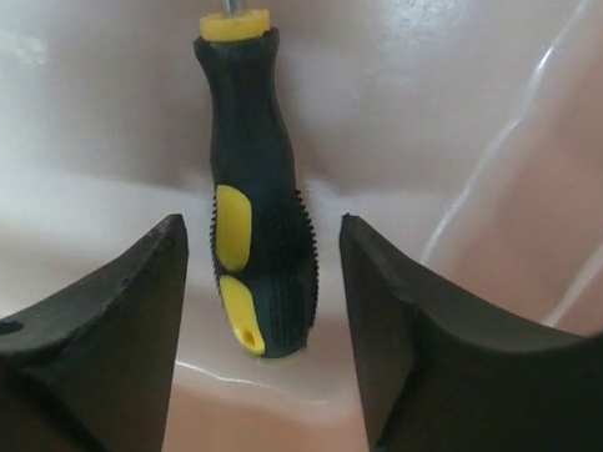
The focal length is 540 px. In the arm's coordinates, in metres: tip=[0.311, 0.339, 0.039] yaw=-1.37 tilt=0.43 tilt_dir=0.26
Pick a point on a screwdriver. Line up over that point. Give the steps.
Screwdriver: pixel (252, 159)
Spot straight below the gripper: (265, 227)
Offset right in the picture ≈ -0.004 m
Offset up in the picture ≈ 0.020 m
Picture right, in the arm's axes = (cos(yaw), sin(yaw)) = (cos(-1.37), sin(-1.37)) = (0.199, -0.980)
Picture up, in the arm's axes = (-sin(yaw), cos(yaw)) = (0.980, 0.199)
Move = offset right × picture right + offset up × picture up = -0.004 × (0.199, -0.980) + 0.020 × (0.980, 0.199) = (0.019, 0.008) m
New position = tip + move = (0.311, 0.339) + (0.019, 0.008) = (0.330, 0.347) m
Distance to move = √(0.019² + 0.008²) = 0.021 m
Lined up to begin with (within 0.02 m)? 0.021 ≥ 0.02, so no
